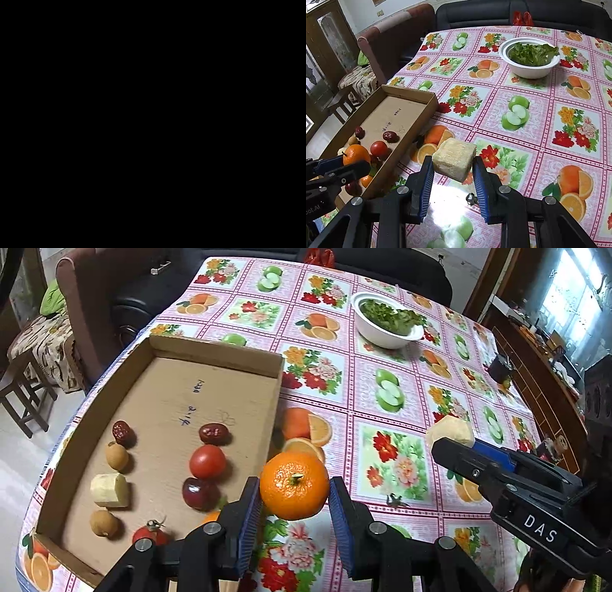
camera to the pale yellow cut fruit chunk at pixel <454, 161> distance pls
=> The camera is 110 mm from the pale yellow cut fruit chunk at pixel <454, 161>.
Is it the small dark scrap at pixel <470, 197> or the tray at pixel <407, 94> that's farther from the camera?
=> I think the tray.
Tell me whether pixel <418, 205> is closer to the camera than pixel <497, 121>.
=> Yes
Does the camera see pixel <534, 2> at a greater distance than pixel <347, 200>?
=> Yes
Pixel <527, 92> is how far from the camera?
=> Roughly 305 mm from the viewpoint.
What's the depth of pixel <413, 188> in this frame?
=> 81 mm, roughly.
